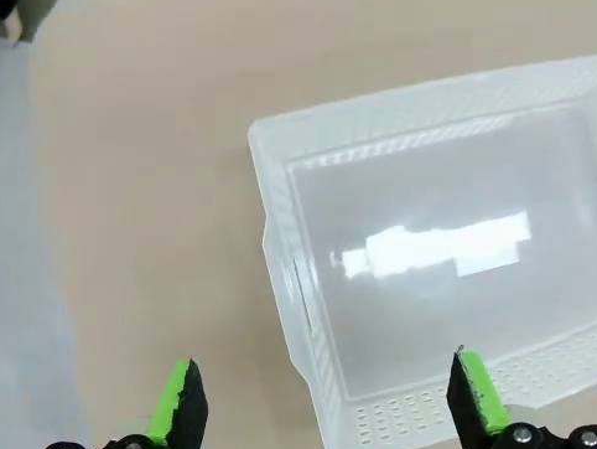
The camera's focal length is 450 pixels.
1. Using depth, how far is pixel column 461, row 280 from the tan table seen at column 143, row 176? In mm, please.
259mm
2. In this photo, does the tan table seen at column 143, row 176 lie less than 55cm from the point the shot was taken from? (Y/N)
Y
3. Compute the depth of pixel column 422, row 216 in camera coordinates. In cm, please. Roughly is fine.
32cm
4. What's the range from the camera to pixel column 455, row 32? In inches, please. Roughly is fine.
13in
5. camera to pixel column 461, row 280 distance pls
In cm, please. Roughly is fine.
32cm
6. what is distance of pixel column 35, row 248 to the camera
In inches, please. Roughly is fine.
28in
